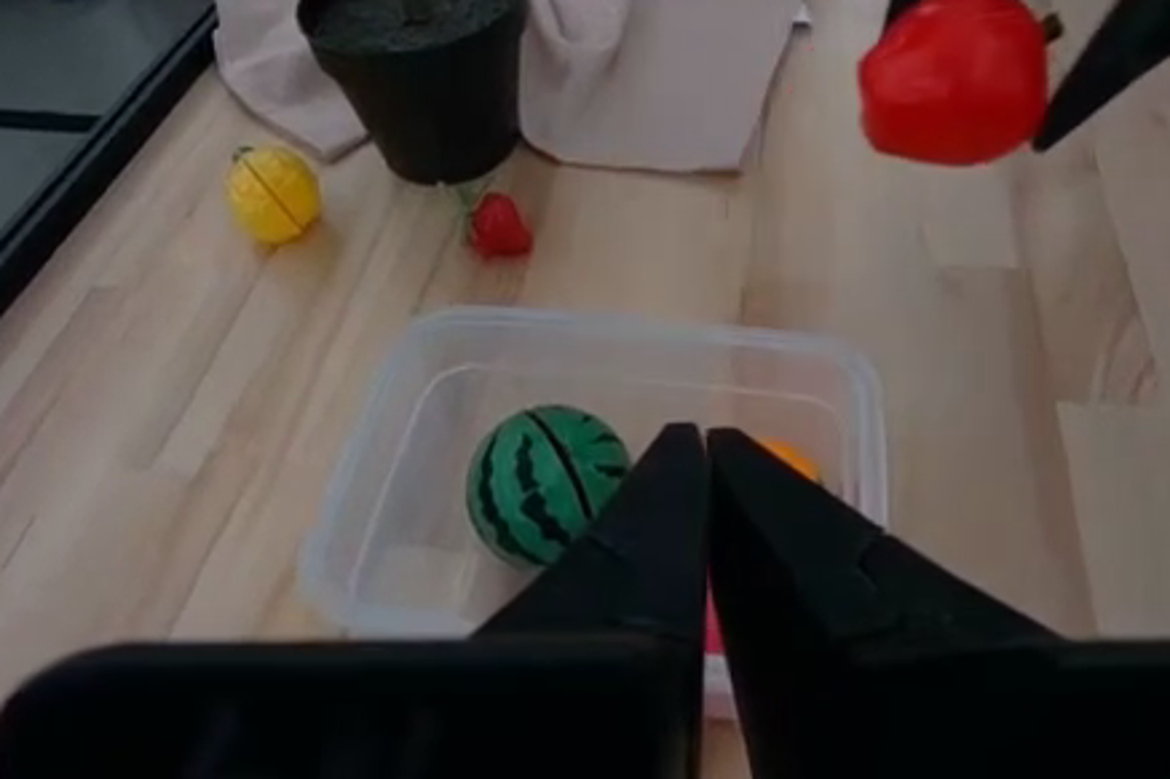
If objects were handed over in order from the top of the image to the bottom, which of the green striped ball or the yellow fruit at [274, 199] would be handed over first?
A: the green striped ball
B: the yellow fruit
B

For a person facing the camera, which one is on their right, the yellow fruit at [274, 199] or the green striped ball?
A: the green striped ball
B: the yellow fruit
B

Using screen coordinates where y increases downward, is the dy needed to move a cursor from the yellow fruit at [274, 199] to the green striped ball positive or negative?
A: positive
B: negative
A

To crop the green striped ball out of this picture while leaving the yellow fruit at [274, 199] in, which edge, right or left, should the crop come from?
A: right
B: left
A

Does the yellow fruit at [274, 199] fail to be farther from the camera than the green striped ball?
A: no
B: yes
A

